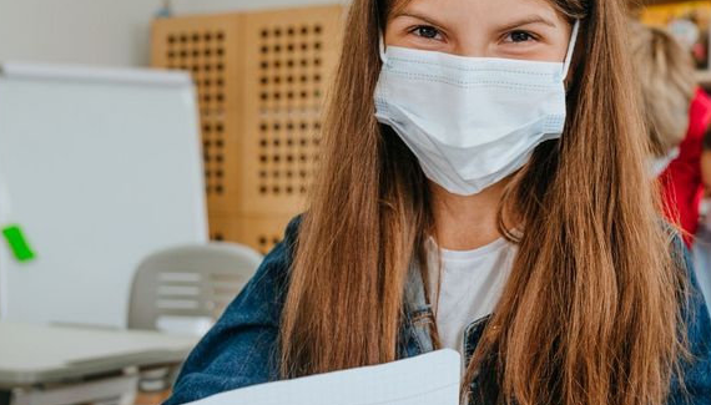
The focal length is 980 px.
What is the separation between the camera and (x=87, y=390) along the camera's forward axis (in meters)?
2.30

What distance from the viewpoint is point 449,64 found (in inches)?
32.7

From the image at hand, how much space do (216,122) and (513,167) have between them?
3.75 meters

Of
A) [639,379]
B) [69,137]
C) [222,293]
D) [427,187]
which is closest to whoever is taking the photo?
[639,379]

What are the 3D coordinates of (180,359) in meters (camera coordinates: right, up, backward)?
(-0.39, -0.35, -2.21)

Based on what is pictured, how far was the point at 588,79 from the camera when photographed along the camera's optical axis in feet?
2.85

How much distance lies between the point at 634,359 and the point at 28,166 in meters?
3.49

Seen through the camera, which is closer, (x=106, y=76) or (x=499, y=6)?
(x=499, y=6)

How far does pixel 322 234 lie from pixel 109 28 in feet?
13.4

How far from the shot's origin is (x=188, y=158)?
419cm

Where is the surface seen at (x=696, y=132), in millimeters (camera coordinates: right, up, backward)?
(738, 152, -2086)

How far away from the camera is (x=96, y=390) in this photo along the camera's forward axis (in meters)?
2.32

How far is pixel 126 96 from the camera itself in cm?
415

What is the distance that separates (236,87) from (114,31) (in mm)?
707

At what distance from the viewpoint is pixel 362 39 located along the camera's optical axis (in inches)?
35.7

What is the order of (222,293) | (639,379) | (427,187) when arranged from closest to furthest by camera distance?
(639,379) → (427,187) → (222,293)

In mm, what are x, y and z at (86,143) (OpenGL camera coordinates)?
(-1069, 230, -4057)

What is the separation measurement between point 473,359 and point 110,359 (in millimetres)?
1372

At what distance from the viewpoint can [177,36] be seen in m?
4.67

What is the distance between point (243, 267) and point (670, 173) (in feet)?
4.11

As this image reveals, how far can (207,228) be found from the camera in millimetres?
4543

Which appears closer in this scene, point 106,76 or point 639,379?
point 639,379

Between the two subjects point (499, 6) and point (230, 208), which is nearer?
point (499, 6)
